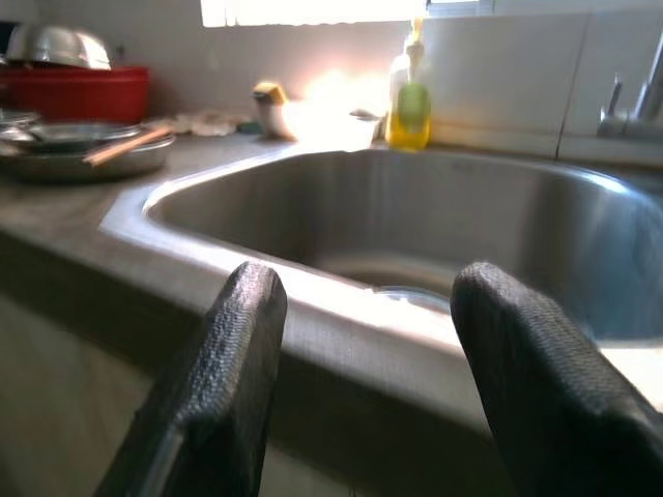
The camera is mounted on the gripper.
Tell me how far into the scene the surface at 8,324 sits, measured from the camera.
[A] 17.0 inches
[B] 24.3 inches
A

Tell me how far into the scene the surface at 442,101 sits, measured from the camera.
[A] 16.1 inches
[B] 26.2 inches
B

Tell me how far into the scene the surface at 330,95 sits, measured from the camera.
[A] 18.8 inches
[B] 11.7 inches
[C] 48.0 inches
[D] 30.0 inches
D

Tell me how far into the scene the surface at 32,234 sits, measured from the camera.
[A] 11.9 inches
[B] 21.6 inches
A

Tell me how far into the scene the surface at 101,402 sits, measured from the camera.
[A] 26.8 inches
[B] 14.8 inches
B

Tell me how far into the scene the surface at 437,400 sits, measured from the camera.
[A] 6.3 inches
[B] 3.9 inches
A

